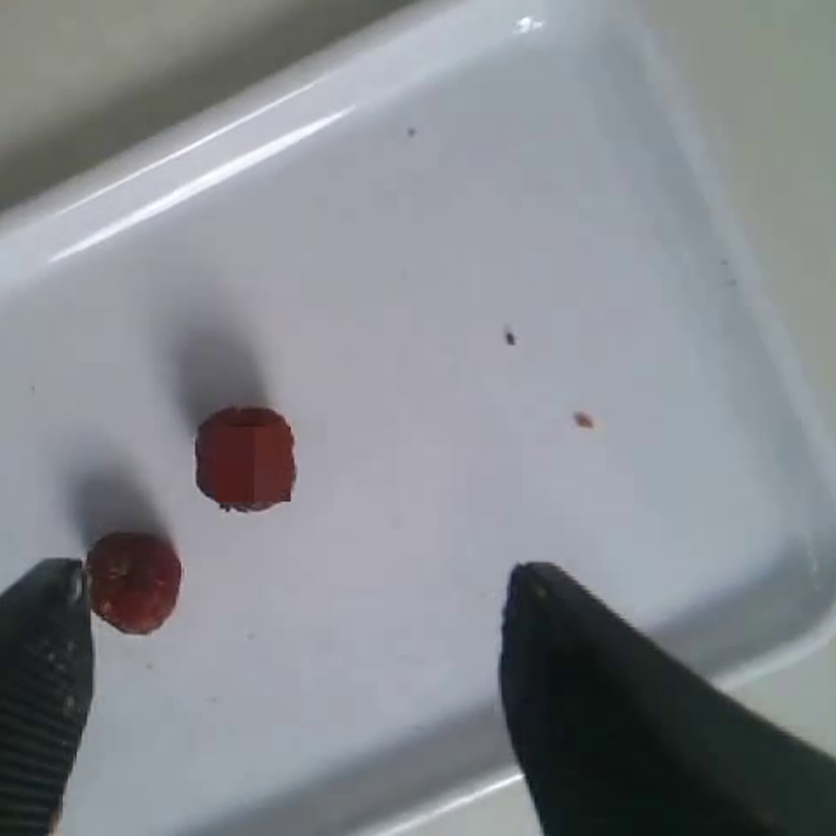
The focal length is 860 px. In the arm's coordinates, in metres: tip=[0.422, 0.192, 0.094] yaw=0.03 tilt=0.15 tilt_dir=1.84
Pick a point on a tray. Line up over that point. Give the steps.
Tray: pixel (451, 242)
Going straight down, the gripper lands at: (304, 417)
Offset right in the picture ≈ 0.037 m
Offset up in the picture ≈ 0.047 m
Picture right, in the arm's axes = (cos(yaw), sin(yaw)) = (cos(0.03), sin(0.03)) = (1.000, 0.030)
Picture up, in the arm's axes = (-sin(yaw), cos(yaw)) = (-0.030, 1.000)
Move = offset right · picture right + offset up · picture up = 0.037 · (1.000, 0.030) + 0.047 · (-0.030, 1.000) = (0.036, 0.048) m
Goal = tip + move = (0.422, 0.192) + (0.036, 0.048) = (0.458, 0.240) m
Length of the move = √(0.036² + 0.048²) = 0.060 m
Already lined up (within 0.02 m)? 0.060 ≥ 0.02, so no
